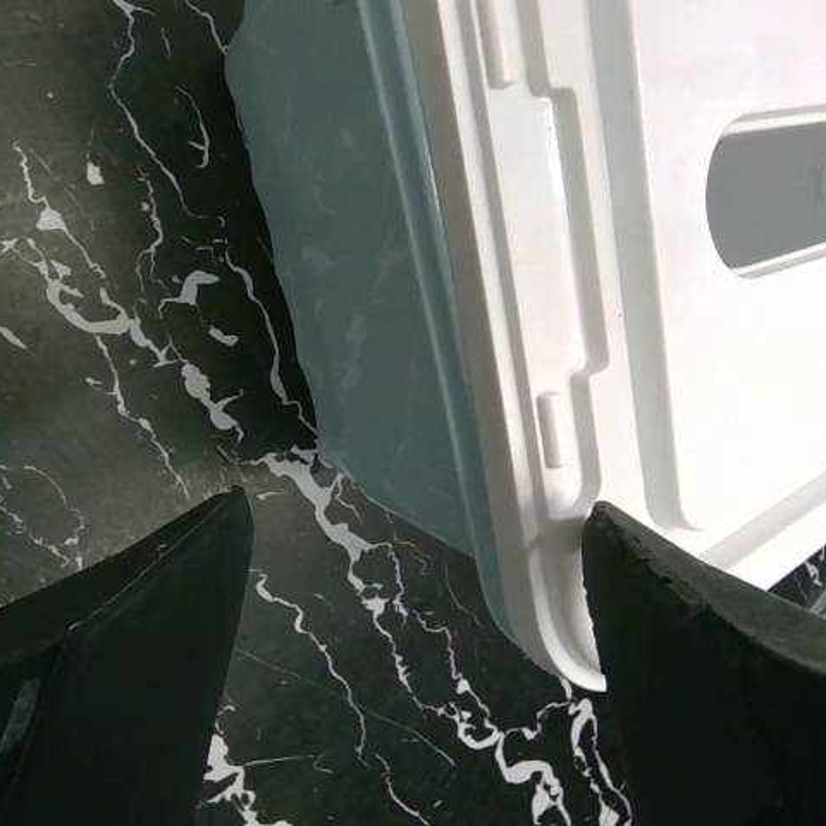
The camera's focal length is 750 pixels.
Operator: How long is a straight line from the fingertips to the lid at <737, 188>? Answer in a sentence.
Robot: Right now, the lid at <737, 188> is 11.2 centimeters from the gripper tips.
